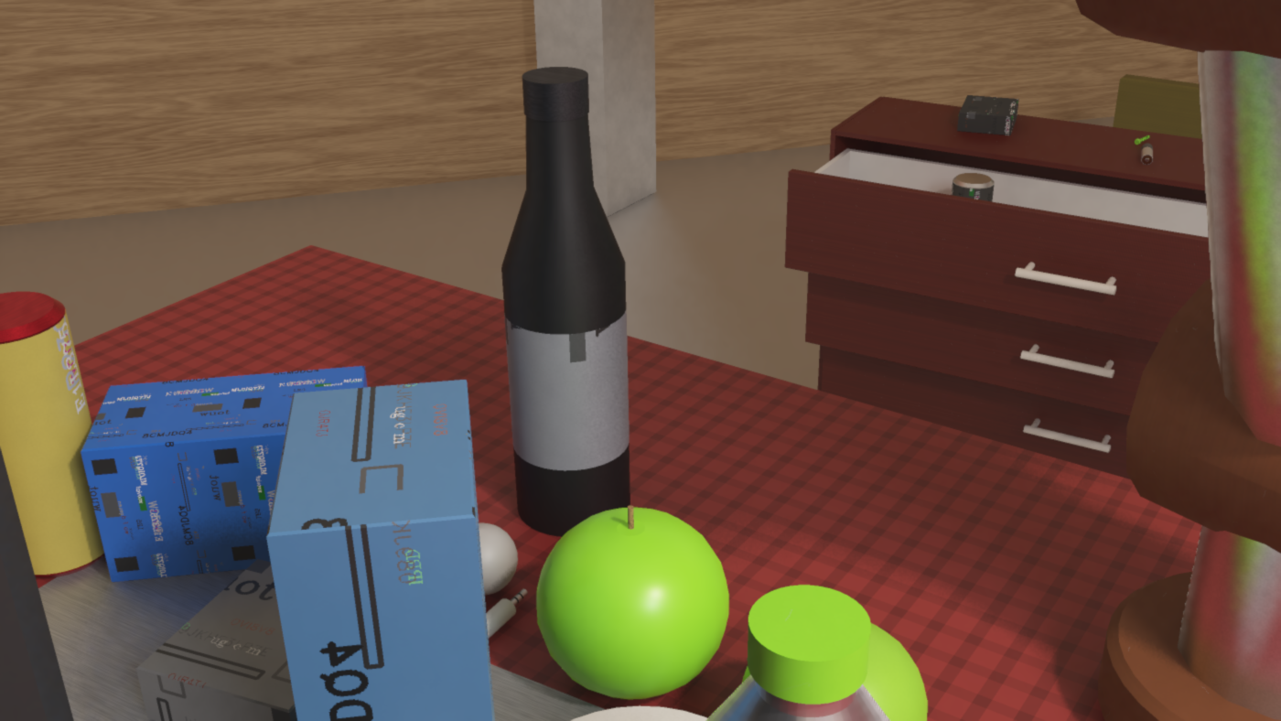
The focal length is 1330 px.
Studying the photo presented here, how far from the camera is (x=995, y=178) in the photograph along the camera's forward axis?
1831 millimetres

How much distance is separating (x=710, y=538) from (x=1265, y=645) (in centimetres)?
26.9

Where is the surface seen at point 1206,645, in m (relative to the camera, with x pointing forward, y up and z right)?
(0.518, -0.111, 0.220)

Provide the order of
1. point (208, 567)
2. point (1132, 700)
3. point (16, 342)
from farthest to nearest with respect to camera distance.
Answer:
point (208, 567) > point (16, 342) > point (1132, 700)

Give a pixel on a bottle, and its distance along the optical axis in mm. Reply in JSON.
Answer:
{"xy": [565, 320], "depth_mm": 626}

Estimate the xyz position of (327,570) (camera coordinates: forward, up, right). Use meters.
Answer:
(0.408, -0.064, -0.096)

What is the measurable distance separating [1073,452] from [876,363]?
0.309 metres

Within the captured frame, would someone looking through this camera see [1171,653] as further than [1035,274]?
No

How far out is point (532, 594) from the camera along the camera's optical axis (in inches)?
25.17

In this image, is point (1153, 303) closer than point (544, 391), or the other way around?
point (544, 391)

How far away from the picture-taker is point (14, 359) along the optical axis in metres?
0.600

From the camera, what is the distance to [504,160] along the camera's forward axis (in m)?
4.019

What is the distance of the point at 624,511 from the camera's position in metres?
0.567

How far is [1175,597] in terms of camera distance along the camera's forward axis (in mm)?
573

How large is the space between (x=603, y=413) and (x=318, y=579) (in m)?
0.263

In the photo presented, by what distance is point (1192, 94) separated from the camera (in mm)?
3321

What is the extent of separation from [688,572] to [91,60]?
11.556 feet

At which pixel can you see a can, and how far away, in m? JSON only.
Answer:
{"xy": [46, 434], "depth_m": 0.621}

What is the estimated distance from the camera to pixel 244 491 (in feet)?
2.097
